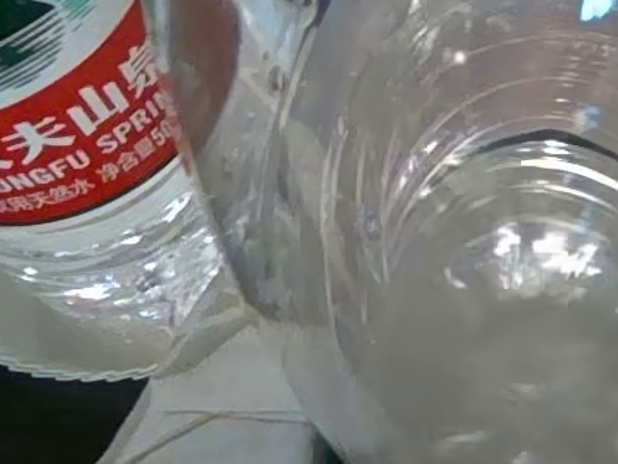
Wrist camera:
Q: Check whether the distance from the camera to the spot at [78, 442] exceeds 90 millimeters. (yes/no)
A: Yes.
Q: Say how far the spot at [78, 442] is from the spot at [50, 288]. Use mm.
A: 34
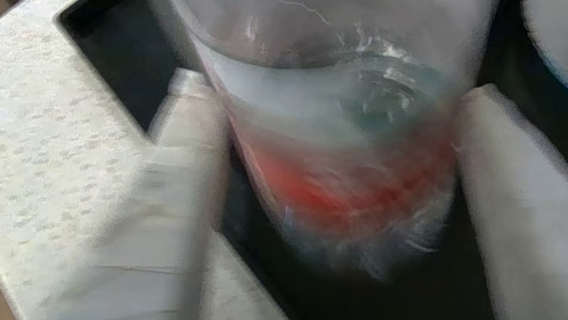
Q: Check whether the distance from the camera to the spot at [114, 187] exceeds 400 millimeters. (yes/no)
A: No.
Q: Say how far the spot at [306, 245] is from the spot at [14, 53]. Use mm.
A: 176
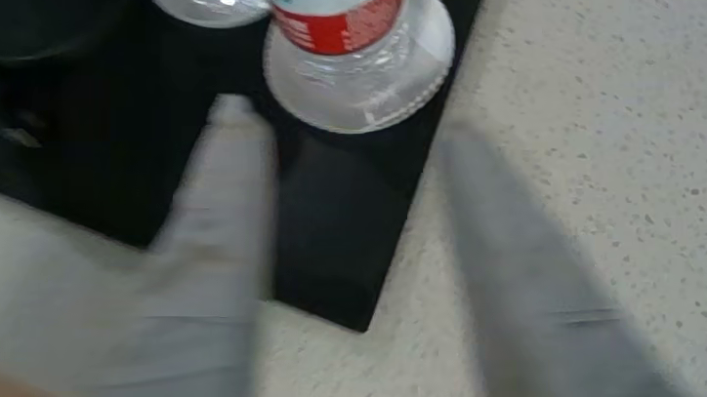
Q: Check whether the distance from the camera to the spot at [113, 258] exceeds 500 millimeters. (yes/no)
A: No.
Q: Say how far the spot at [113, 258] is from the spot at [640, 215]. Use mm.
A: 276
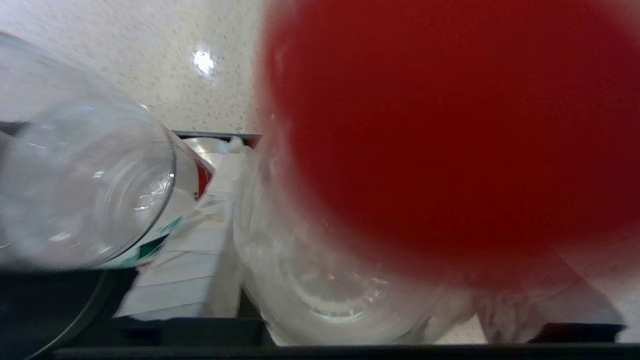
Q: Check whether the distance from the camera to the spot at [109, 80] exceeds 700 millimeters. (yes/no)
A: No.
Q: Say how far the spot at [106, 73] is from the spot at [252, 91]. Use mm.
A: 129
